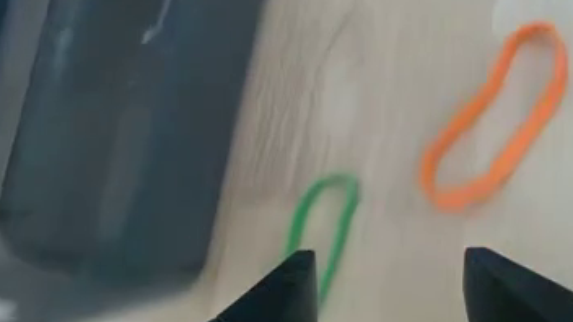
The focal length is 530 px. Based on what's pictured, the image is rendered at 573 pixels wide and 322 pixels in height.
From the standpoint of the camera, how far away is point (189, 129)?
192 millimetres

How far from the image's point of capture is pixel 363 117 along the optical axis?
0.20 m

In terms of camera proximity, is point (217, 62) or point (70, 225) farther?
point (70, 225)

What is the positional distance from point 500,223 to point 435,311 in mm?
38

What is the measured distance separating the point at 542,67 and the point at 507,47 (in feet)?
0.05

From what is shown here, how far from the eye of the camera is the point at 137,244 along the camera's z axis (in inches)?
6.88

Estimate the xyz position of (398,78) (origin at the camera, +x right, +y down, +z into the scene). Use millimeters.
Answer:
(43, -31, 200)

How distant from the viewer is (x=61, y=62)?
0.27m

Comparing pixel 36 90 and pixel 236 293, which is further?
pixel 36 90

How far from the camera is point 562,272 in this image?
0.539 ft

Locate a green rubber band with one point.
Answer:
(326, 228)

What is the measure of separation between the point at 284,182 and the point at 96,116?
10.3 centimetres

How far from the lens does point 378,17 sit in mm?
207

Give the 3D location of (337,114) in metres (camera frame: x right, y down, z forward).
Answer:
(0.021, -0.018, 0.207)

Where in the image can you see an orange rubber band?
[497,116]

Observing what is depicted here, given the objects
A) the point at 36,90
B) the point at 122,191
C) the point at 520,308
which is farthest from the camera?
the point at 36,90

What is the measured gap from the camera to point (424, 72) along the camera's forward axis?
196 mm

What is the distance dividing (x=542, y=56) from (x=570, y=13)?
0.058ft

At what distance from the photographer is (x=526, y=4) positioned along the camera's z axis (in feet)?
0.60
